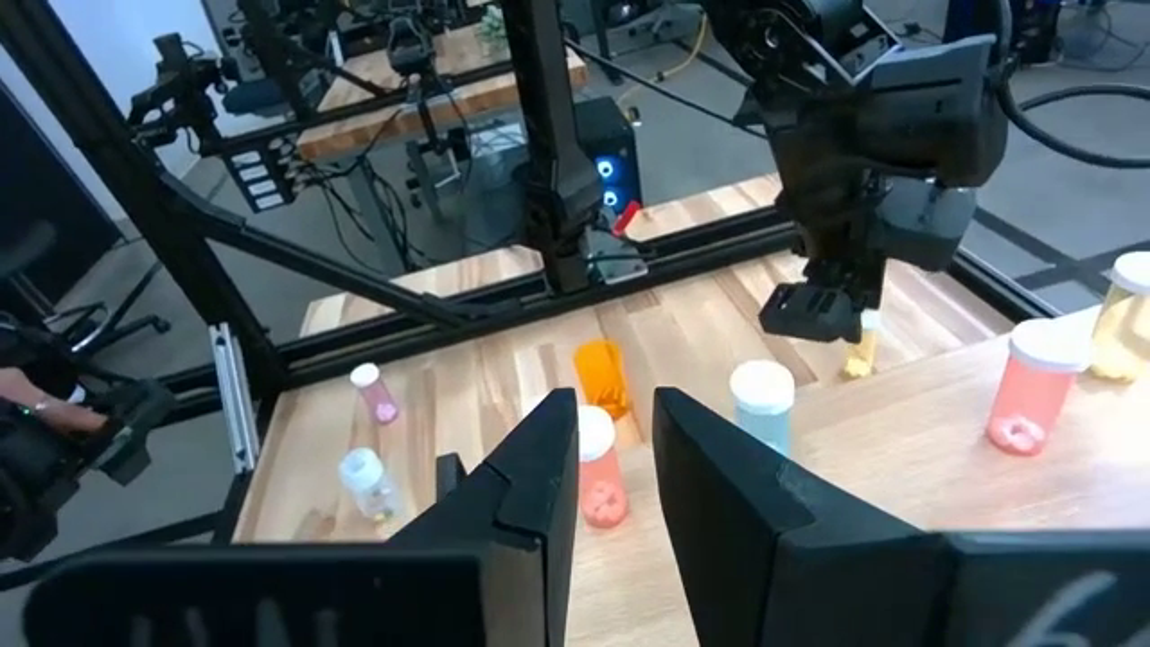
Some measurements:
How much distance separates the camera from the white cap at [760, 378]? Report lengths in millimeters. 254 millimeters.
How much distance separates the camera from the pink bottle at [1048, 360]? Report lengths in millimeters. 231 millimeters.
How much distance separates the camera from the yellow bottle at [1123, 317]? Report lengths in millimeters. 269 millimeters.
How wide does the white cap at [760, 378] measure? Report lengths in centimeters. 2.7 centimeters.
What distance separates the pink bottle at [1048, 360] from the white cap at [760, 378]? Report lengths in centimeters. 11.1 centimeters.
